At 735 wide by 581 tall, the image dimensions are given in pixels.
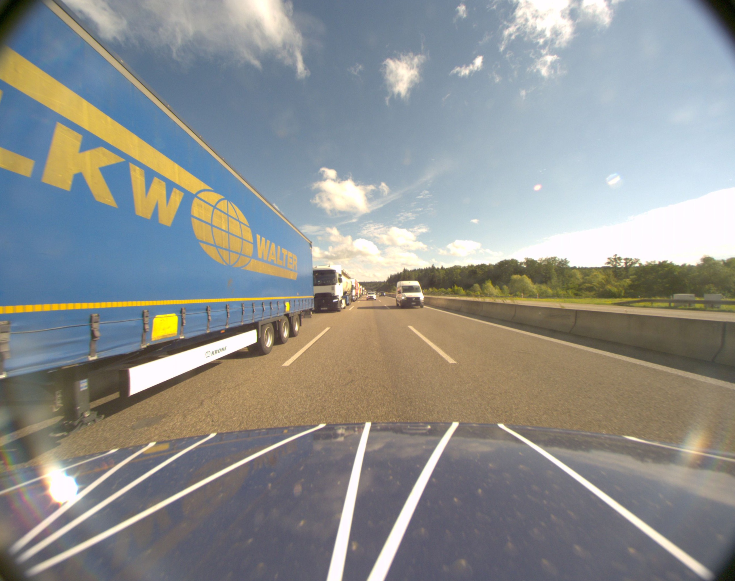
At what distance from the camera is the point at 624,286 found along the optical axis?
5311 cm

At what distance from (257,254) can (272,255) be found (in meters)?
0.86

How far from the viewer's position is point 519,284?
251ft

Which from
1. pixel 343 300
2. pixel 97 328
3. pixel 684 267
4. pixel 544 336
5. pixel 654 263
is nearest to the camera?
pixel 97 328

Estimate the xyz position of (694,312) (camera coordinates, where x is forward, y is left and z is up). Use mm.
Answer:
(16704, -21039, -1230)

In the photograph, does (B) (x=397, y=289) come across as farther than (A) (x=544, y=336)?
Yes

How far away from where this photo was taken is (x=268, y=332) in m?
6.68

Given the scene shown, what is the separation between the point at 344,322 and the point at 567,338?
9.69 meters

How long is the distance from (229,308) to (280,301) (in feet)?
8.60

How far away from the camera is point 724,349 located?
4.88m

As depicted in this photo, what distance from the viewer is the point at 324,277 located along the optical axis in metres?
20.5

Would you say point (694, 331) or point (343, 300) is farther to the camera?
point (343, 300)

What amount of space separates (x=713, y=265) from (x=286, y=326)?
7922 centimetres

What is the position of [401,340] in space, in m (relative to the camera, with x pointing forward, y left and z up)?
(8.82, -1.13, -1.58)

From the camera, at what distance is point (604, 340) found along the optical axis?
7.22 metres

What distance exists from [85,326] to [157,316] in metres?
0.80

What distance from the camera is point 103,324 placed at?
8.29 feet

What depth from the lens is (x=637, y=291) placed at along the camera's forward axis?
50.3m

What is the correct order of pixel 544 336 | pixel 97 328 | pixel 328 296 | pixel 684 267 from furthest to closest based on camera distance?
pixel 684 267 → pixel 328 296 → pixel 544 336 → pixel 97 328

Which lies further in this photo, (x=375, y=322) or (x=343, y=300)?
(x=343, y=300)

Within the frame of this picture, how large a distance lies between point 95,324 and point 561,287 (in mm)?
73398

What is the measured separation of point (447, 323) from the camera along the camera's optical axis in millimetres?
12543

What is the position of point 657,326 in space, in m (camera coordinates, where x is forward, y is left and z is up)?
(6.04, -6.76, -0.78)
